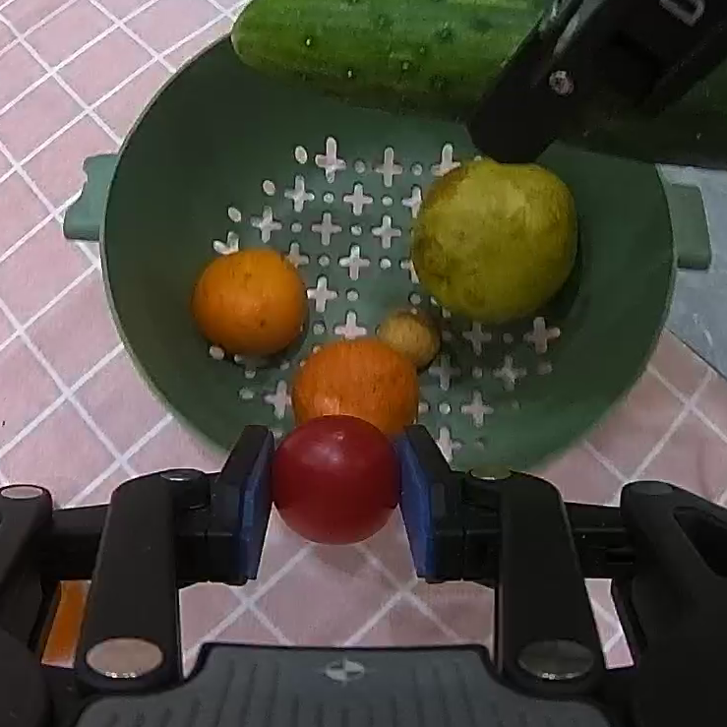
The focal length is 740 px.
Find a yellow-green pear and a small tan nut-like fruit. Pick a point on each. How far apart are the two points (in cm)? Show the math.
Yellow-green pear: pixel (495, 241), depth ≈ 25.4 cm
Small tan nut-like fruit: pixel (409, 337), depth ≈ 27.4 cm
Difference across the image ≈ 4.5 cm
Depth difference = 27.4 - 25.4 = 2.0 cm
Total distance = √(difference across the image² + depth difference²) = √(4.5² + 2.0²) = 4.9 cm
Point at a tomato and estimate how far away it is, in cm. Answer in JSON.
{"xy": [335, 480], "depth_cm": 13.5}
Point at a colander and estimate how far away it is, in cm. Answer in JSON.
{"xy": [626, 362], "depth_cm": 23.0}
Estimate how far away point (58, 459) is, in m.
0.273
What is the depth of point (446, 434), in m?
0.279
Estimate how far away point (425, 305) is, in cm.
30.2
